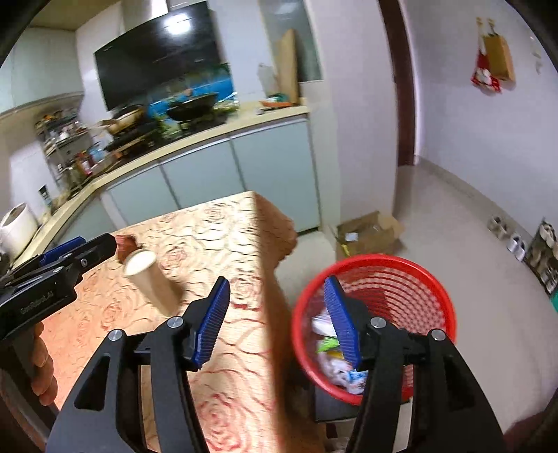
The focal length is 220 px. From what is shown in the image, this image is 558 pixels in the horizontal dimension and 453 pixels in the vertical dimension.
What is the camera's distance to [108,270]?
0.375 m

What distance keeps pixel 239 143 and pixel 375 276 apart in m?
0.857

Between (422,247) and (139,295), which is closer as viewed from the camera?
(139,295)

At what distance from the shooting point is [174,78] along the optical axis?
3.286 ft

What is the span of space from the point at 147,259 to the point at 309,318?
223mm

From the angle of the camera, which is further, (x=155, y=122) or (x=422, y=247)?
(x=155, y=122)

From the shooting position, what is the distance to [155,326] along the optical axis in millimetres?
249

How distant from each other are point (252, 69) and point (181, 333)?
5.115ft

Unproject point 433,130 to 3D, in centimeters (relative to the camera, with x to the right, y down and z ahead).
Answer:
(148.3, -93.5, 147.6)

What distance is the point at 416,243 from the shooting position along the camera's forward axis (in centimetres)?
109.6

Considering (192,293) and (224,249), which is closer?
(192,293)

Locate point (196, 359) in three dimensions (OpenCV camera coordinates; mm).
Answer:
(-28, 46, 61)

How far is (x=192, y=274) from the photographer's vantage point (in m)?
0.322

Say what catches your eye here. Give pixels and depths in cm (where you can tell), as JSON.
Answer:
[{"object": "red mesh bin", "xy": [411, 276]}, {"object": "cup", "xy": [149, 276], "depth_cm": 23.1}, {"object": "open cardboard box", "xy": [370, 233], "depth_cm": 95.3}]

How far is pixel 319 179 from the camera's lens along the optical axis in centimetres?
108.2

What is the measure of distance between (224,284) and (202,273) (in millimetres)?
236

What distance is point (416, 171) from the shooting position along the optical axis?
174.7 centimetres

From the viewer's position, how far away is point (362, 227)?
3.312 feet
